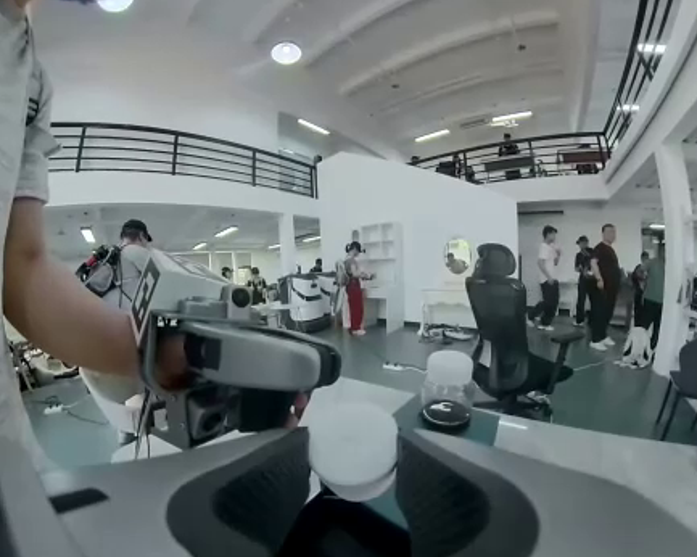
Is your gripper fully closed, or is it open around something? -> Open around a white object
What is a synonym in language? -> A synonym is a word that means the same, or nearly the same, as another word.
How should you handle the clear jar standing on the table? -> Grip it gently around its sides and keep it upright so that it doesn't tip over.
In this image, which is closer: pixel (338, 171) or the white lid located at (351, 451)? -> The white lid located at (351, 451)
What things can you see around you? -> I can see a white round object between my fingers, a clear jar with a white top, a black office chair, white shelves, a round mirror, railings and several people.
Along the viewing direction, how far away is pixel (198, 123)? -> Around 3.57 m
